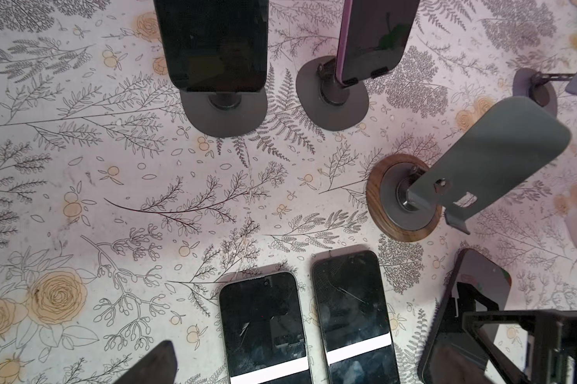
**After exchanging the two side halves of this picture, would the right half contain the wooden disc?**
no

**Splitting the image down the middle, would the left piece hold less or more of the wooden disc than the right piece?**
less

